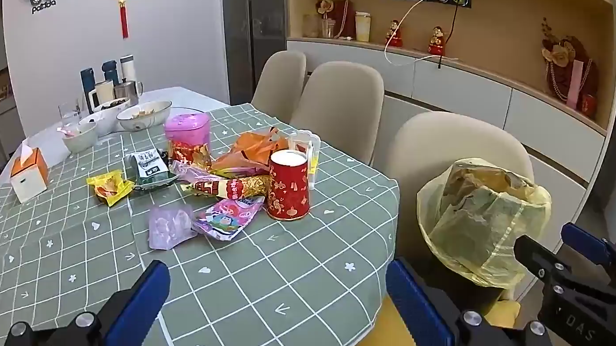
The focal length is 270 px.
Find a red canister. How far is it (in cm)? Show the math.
Position in the image: (287, 199)
Edge pixels: (288, 149), (288, 220)
Size in the image = 220 - 149 = 71 px
Actual size ≈ 10.1 cm
Depth = focal length * actual size / size in the image = 270 * 10.1 / 71 = 38.4 cm
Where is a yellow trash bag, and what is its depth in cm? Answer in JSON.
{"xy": [474, 211], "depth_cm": 33.4}
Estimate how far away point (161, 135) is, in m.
0.687
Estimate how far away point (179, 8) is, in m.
1.695
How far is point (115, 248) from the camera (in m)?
0.339
